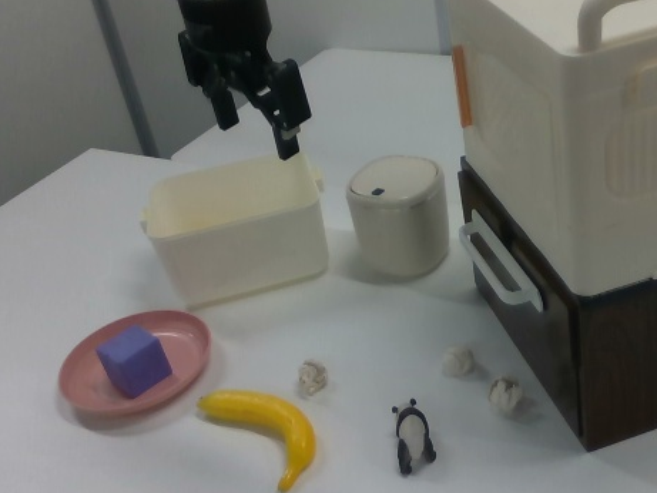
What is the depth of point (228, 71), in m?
0.789
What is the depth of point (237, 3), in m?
0.736
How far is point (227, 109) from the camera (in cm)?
87.4
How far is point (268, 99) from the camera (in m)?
0.798
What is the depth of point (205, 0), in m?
0.752
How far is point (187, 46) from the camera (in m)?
0.828
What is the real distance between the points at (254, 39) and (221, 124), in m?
0.140
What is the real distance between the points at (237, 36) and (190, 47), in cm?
9.8
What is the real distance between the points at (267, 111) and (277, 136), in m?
0.026
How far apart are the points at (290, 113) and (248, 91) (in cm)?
4.6
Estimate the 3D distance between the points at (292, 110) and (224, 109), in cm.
10.9
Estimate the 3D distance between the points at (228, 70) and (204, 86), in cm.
7.3
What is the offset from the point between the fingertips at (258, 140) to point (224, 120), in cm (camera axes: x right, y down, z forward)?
-3.7, -2.2, 1.3
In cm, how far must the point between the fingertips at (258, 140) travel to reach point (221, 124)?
4.5
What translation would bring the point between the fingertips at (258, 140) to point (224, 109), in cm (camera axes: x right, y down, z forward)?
-3.6, -3.3, 0.8
